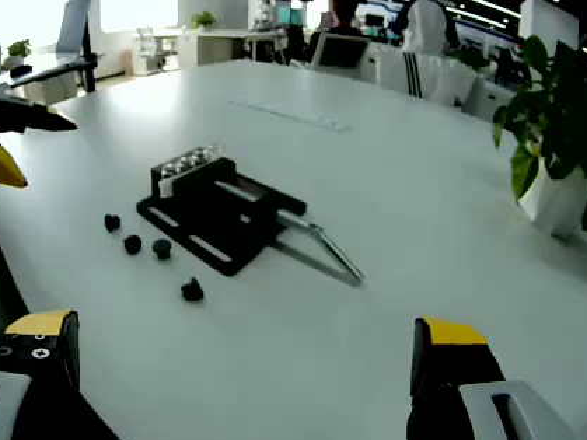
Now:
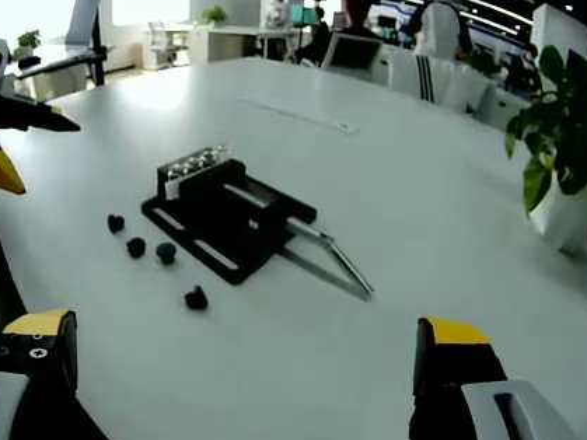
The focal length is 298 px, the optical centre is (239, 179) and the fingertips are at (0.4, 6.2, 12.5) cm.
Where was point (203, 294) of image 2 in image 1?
[198, 286]
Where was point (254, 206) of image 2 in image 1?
[244, 201]
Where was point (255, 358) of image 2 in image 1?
[251, 346]
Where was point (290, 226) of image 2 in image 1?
[280, 218]
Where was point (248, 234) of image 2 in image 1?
[240, 228]
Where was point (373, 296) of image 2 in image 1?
[365, 283]
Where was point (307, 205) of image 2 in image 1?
[296, 199]
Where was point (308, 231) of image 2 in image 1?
[298, 223]
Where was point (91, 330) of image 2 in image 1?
[94, 330]
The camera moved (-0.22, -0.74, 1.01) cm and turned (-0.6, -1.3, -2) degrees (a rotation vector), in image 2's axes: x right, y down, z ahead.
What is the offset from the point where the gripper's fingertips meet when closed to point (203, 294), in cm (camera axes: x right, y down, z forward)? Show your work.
Same point in image 1: (198, 286)
Lens distortion: too large to triangulate
Depth by eye: about 22.3 cm
Right of the camera: about -2.9 cm
Down from the camera: about 9.1 cm
From the fingertips = (right, down, depth) - fingertips = (-2.9, 9.1, 22.3) - (0.4, 6.2, 12.5) = (-3.3, 2.9, 9.8) cm
Would closing now pinch that exact spot? no
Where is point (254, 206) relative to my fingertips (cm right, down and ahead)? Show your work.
Same point in image 1: (244, 201)
Lens distortion: small
With the camera's turn undone = (244, 201) rotated by (0.6, 1.3, 2) degrees = (250, 198)
Shift in y = 198 - 206 = -8 px, too small to triangulate
Depth by eye: about 28.4 cm
Right of the camera = (x - centre x) * depth / focal length = (254 - 239) * 28.4 / 298 = 1.4 cm
Down from the camera = (y - centre y) * depth / focal length = (206 - 179) * 28.4 / 298 = 2.6 cm
From the fingertips = (right, down, depth) - fingertips = (1.4, 2.6, 28.4) - (0.4, 6.2, 12.5) = (1.0, -3.6, 15.9) cm
Would closing now pinch that exact spot? no
